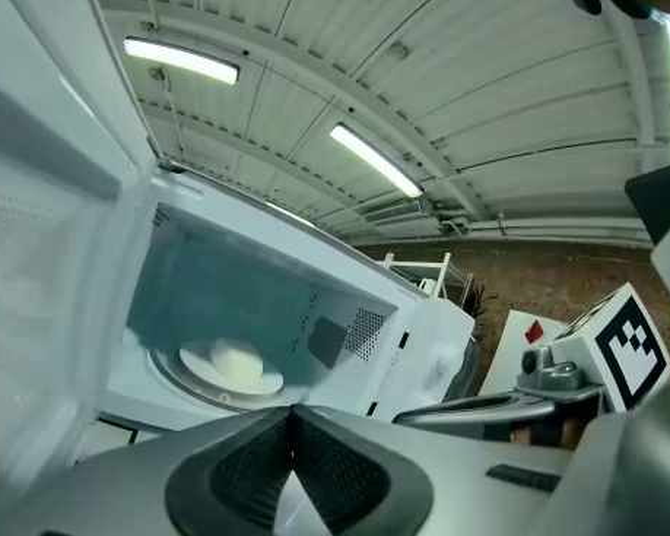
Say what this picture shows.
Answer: A gripper is in front of an open white microwave that has a plate with something pale on it inside.
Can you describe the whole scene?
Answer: An open white microwave fills much of the left side, with a plate holding a pale item on its turntable. Dark gripper fingers are at the bottom, and a white block with a black-and-white coded pattern is on the right. Overhead are a pale ribbed ceiling and long bright lights, with a brownish wall further back.
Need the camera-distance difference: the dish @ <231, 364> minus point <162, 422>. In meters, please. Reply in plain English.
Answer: 0.10 m behind.
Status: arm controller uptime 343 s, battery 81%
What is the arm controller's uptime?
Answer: 343 s
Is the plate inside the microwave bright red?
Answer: No, it's white.
